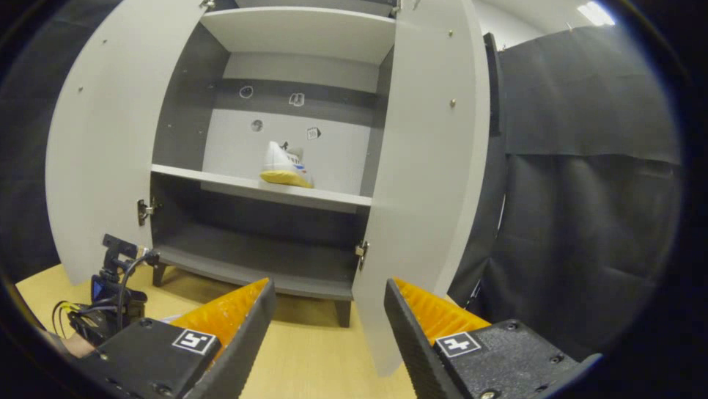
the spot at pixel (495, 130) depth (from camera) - 964 mm
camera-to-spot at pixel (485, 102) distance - 145 mm
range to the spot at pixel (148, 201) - 345 mm
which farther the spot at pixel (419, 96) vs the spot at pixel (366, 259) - The spot at pixel (366, 259)
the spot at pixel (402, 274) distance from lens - 228 mm
